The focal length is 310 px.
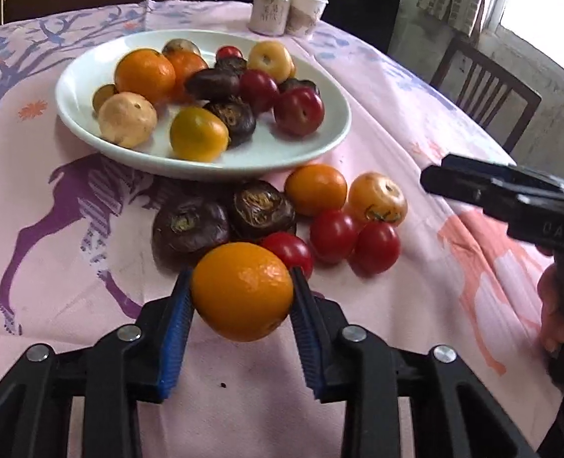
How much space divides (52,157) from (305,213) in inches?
7.26

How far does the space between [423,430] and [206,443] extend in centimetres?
8.8

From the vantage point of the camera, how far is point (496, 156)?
14.34 inches

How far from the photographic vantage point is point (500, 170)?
19.0cm

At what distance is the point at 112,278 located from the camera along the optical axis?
14.0 cm

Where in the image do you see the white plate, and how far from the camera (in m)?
(295, 160), 0.180 m

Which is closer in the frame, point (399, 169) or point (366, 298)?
point (366, 298)

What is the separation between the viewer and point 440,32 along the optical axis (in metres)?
1.209

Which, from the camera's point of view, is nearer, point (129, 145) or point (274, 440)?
point (274, 440)

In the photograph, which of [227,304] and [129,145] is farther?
[129,145]

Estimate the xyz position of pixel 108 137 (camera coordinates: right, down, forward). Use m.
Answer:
(-0.110, -0.057, 0.168)

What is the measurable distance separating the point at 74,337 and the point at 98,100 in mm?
175

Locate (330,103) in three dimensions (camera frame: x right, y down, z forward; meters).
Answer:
(0.048, -0.116, 0.271)

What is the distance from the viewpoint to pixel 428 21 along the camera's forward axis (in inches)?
48.38

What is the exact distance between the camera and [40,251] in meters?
0.133

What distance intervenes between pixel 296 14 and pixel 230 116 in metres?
0.392

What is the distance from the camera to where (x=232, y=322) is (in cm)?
10.1

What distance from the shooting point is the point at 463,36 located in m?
1.103
